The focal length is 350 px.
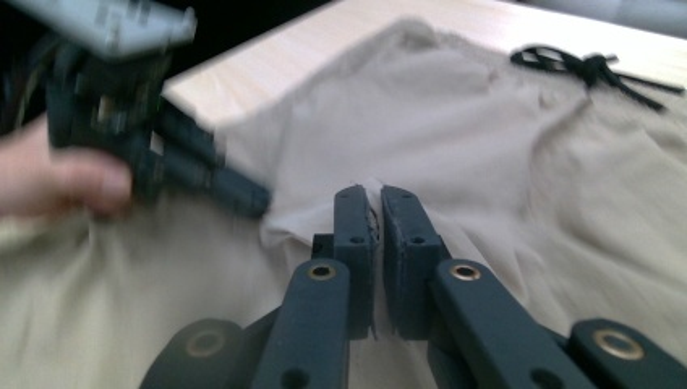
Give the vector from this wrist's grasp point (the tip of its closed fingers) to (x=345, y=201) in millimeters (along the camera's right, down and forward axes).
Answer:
(-8, -4, -7)

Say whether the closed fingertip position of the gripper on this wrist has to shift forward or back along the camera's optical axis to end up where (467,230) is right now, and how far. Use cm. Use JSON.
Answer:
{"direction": "forward", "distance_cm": 10.3}

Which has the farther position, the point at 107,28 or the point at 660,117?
the point at 660,117

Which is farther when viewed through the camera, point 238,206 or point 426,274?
point 238,206

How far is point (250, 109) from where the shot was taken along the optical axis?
1.254 ft

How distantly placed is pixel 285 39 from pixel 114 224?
322 mm

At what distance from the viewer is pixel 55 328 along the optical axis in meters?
0.24

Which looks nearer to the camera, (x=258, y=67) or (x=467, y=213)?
(x=467, y=213)

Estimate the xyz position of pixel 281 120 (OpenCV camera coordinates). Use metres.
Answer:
(-0.061, -0.073, 0.350)

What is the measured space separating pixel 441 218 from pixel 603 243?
0.09 meters

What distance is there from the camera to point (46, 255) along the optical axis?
29.0 centimetres

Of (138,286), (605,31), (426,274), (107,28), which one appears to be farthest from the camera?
(605,31)

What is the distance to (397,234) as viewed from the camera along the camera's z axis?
8.4cm

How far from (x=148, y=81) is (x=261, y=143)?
12.6cm

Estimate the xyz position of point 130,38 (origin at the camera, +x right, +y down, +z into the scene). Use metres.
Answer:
(-0.115, -0.084, 0.189)

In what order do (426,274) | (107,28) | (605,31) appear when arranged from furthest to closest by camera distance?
1. (605,31)
2. (107,28)
3. (426,274)

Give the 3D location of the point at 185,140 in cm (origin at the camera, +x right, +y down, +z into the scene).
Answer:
(-10.6, -3.6, 23.7)

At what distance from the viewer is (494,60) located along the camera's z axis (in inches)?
13.18

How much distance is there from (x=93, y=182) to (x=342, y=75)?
247mm

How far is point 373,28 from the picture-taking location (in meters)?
0.46

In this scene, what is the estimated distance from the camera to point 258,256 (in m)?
0.25

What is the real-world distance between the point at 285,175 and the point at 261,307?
0.11 meters

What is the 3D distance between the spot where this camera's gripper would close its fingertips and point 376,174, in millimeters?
162

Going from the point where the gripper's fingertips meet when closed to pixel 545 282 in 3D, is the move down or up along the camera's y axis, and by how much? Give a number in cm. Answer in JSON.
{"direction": "down", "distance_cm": 4.3}

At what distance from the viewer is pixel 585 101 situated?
27.8cm

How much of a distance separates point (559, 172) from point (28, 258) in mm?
422

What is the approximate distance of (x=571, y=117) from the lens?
10.68 inches
